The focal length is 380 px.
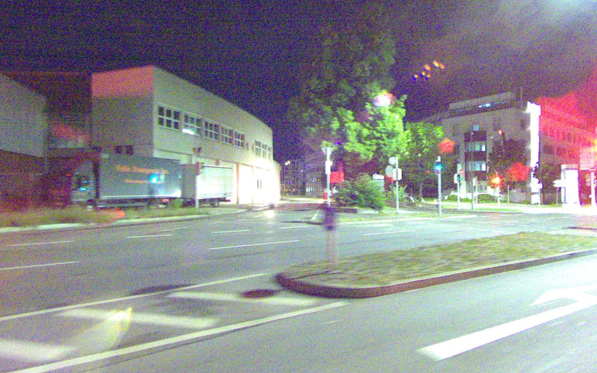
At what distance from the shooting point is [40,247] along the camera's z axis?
29.2ft

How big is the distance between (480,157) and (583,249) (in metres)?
67.8

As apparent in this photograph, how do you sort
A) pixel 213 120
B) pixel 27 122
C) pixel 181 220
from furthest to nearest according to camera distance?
pixel 213 120, pixel 27 122, pixel 181 220

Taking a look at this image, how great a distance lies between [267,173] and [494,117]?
42.7 m

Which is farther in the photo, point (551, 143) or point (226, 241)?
point (551, 143)

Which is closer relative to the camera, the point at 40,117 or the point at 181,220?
the point at 181,220

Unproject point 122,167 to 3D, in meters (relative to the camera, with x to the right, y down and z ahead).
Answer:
(-11.66, -1.21, 24.50)

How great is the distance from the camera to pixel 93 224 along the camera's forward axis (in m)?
14.9

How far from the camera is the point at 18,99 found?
28886 millimetres

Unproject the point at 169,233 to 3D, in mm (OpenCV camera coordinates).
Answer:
(-4125, 1436, 11840)

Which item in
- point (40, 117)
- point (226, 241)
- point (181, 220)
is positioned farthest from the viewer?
point (40, 117)

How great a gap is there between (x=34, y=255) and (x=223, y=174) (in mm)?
28352

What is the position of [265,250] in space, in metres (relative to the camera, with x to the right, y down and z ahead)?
(-0.79, 1.45, 8.96)

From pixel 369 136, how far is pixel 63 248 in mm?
21760

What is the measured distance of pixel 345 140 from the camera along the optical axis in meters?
26.5

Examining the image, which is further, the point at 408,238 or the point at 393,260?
the point at 408,238

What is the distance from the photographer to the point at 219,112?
1665 inches

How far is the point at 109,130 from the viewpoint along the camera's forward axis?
32.2 m

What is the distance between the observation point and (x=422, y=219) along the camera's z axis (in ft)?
65.6

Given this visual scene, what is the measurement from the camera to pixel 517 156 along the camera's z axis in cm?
6576

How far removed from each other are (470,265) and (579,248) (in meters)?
4.68

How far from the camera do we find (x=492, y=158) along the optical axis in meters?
67.2

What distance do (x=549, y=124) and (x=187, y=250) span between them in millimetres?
91690
